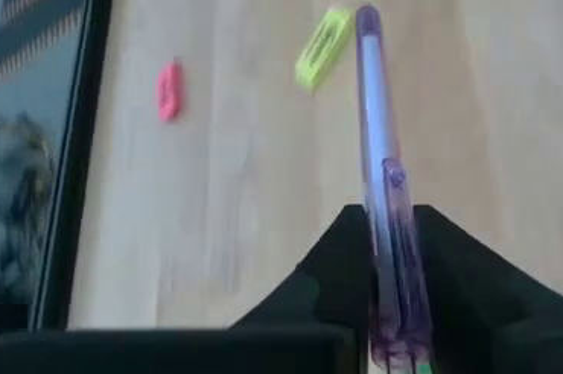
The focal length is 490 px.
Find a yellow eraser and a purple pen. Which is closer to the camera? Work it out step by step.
Yellow eraser: at (332, 34), depth ≈ 29.1 cm
Purple pen: at (399, 313), depth ≈ 8.6 cm
Compare the depths: 8.6 < 29.1
Answer: purple pen
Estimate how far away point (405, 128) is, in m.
0.250
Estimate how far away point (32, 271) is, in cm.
212.6
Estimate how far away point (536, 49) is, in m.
0.220
